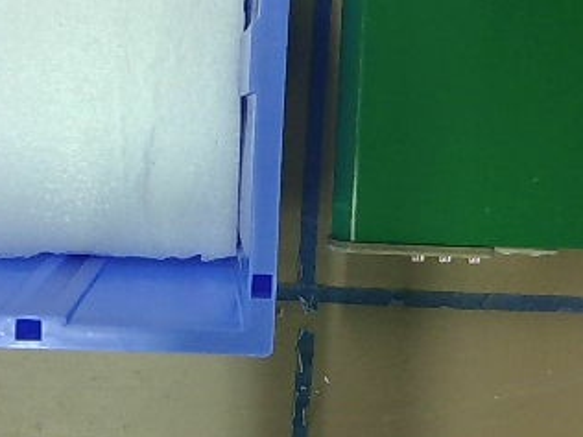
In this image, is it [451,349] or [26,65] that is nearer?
[26,65]

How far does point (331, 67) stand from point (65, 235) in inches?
6.90

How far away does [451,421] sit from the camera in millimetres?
524

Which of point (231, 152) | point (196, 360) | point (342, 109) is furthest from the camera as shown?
point (196, 360)

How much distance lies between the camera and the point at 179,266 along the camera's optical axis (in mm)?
455

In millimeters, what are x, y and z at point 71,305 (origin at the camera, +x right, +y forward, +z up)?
(-98, 379, -39)

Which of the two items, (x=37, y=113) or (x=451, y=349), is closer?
(x=37, y=113)

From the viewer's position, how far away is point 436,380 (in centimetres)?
51.9

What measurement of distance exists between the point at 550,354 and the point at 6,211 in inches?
12.79

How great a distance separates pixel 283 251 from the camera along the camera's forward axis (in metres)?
0.499

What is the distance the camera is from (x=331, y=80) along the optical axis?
0.487 metres

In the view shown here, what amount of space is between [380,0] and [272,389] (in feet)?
0.773

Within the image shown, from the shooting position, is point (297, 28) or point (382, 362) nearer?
point (297, 28)

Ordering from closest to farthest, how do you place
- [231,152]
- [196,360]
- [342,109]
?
[342,109] < [231,152] < [196,360]

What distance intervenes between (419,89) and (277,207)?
4.32 inches

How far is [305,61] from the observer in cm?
48.4

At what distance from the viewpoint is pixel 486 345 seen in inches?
20.43

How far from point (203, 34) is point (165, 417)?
225 millimetres

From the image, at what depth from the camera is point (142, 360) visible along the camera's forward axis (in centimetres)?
50.1

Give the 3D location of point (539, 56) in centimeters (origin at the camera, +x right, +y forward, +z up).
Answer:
(12.2, 42.2, 8.0)

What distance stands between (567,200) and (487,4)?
0.105 m

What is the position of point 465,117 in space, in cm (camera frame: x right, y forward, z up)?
(8.6, 42.3, 5.0)

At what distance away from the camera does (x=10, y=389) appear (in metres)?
0.496
